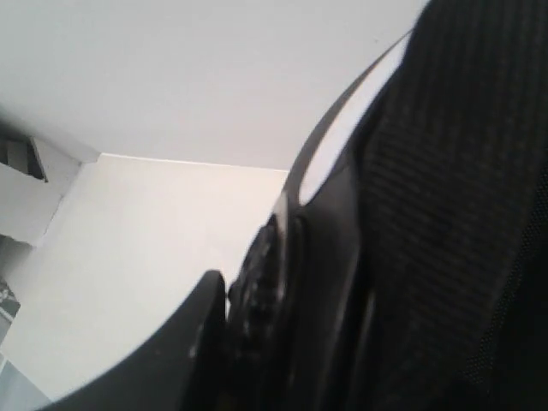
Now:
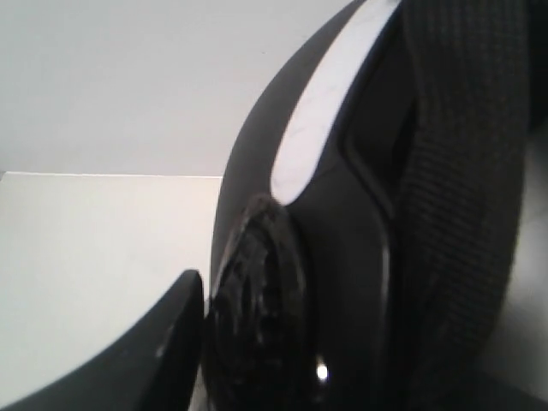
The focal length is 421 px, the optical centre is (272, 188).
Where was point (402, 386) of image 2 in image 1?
on the gripper
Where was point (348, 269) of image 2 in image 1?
moved
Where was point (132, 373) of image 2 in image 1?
on the gripper
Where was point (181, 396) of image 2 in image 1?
on the gripper
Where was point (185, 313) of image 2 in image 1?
on the gripper
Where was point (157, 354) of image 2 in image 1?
on the gripper
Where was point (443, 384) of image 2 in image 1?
on the gripper
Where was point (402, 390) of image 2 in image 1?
on the gripper
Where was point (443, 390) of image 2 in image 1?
on the gripper
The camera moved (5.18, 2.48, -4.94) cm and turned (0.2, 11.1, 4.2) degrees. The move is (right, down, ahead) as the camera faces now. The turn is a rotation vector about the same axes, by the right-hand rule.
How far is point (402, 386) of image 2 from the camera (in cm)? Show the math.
Same point in image 1: it moves with the camera, so can't triangulate
Depth by eye ≈ 6.5 cm
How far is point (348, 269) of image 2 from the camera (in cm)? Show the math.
Same point in image 1: it moved, so can't triangulate
Depth by eye ≈ 7.4 cm
